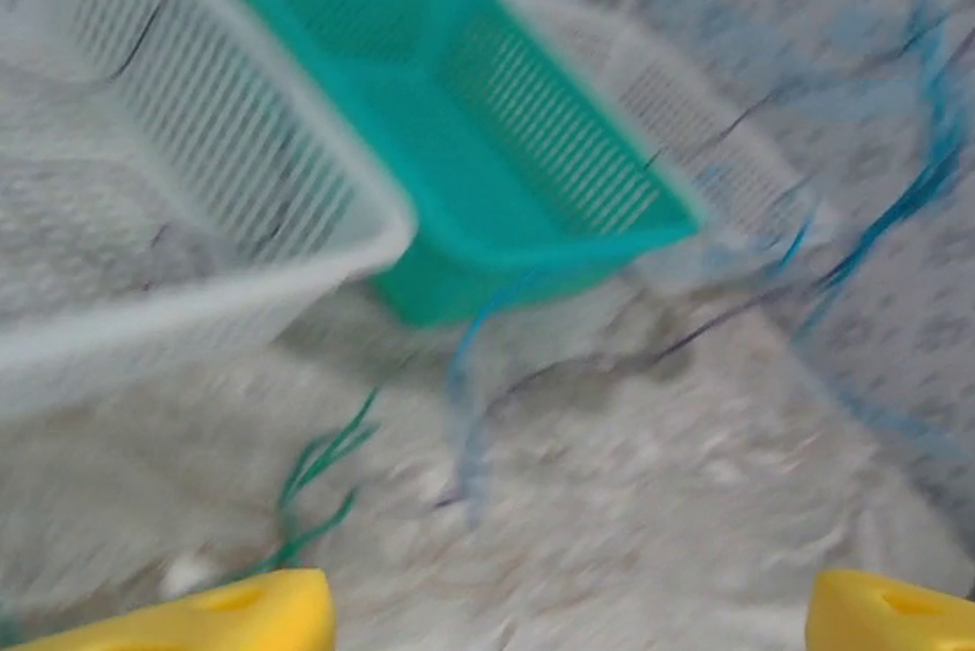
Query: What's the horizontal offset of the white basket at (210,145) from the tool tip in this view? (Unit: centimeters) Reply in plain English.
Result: Relative to the jaws, the side-to-side position of the white basket at (210,145) is 20.6 cm left.
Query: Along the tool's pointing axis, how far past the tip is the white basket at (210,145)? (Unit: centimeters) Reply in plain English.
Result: Moving straight along its axis, the tool tip reaches the level of the white basket at (210,145) after 33.6 cm.
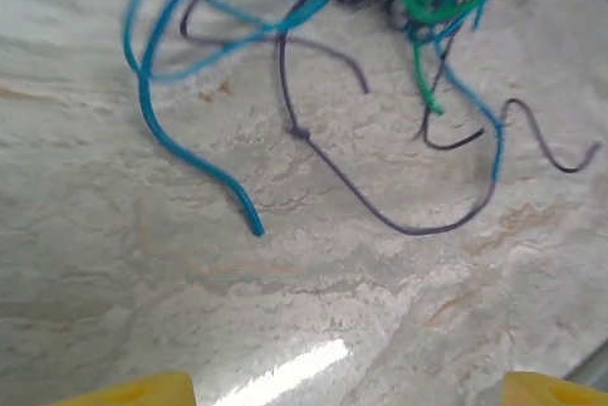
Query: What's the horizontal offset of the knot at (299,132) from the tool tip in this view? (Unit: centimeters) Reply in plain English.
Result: Relative to the jaws, the side-to-side position of the knot at (299,132) is 1.7 cm left.
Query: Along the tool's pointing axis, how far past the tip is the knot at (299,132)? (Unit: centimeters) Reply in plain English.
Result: Moving straight along its axis, the tool tip reaches the level of the knot at (299,132) after 10.2 cm.
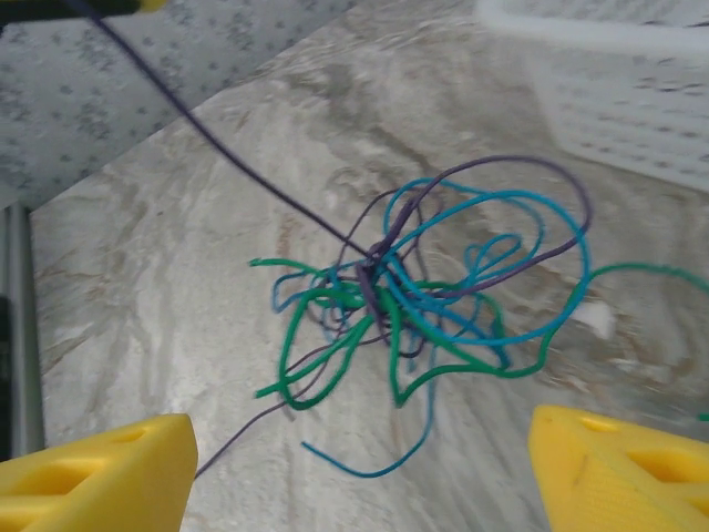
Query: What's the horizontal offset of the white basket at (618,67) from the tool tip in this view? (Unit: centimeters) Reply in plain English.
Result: Relative to the jaws, the side-to-side position of the white basket at (618,67) is 11.8 cm right.
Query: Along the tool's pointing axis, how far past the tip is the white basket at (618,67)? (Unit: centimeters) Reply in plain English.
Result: Moving straight along its axis, the tool tip reaches the level of the white basket at (618,67) after 14.3 cm.
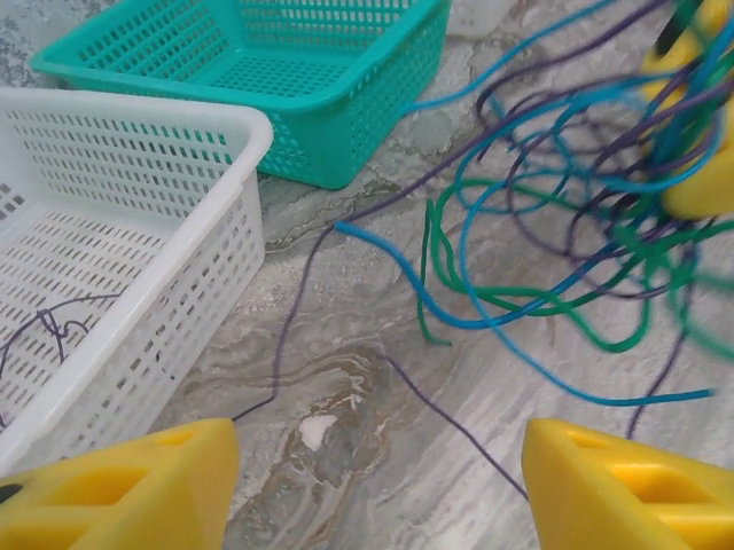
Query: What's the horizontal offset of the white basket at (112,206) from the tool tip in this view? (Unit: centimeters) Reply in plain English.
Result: Relative to the jaws, the side-to-side position of the white basket at (112,206) is 23.6 cm left.
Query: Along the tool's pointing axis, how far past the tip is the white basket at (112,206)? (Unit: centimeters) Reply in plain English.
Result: Moving straight along its axis, the tool tip reaches the level of the white basket at (112,206) after 31.4 cm.
